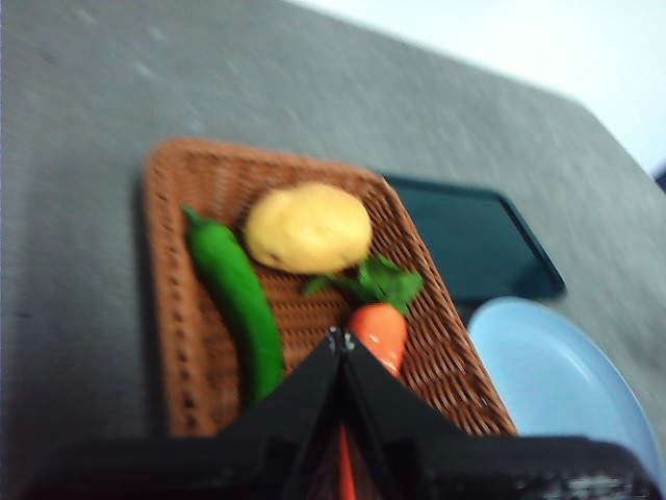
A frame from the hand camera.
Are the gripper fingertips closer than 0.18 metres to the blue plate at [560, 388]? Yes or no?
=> No.
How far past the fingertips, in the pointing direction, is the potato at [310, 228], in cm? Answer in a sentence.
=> Depth-wise, along the approach, the potato at [310, 228] lies in front of the fingers by 18.9 centimetres.
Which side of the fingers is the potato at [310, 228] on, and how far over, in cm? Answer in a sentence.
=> The side-to-side move that centers the gripper on the potato at [310, 228] is 2.1 centimetres to the left.
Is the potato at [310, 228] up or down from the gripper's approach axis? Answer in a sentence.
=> To aim directly at the potato at [310, 228], the end effector must shift, in its own frame, down.
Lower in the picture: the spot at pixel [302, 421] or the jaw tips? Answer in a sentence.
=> In the picture, the spot at pixel [302, 421] appears lower than the jaw tips.
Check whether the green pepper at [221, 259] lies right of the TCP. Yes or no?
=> No.
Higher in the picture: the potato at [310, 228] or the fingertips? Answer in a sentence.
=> In the picture, the potato at [310, 228] appears higher than the fingertips.
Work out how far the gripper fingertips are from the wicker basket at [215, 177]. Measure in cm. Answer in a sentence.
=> The straight-line distance between the gripper tips and the wicker basket at [215, 177] is 24.0 centimetres.
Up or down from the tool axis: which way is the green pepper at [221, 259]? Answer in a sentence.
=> To aim directly at the green pepper at [221, 259], the end effector must shift, in its own frame, down.
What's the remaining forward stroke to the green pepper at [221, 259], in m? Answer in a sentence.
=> The axial distance from the jaws to the green pepper at [221, 259] is 0.166 metres.
